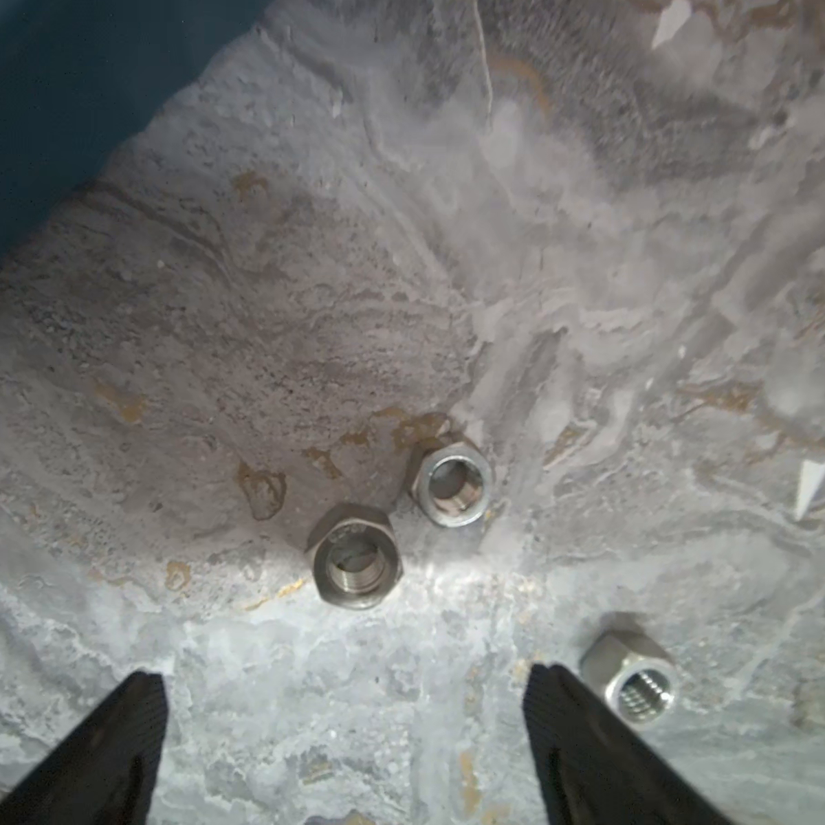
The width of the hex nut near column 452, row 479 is twenty-two millimetres.
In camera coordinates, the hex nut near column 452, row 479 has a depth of one hundred twenty-eight millimetres.
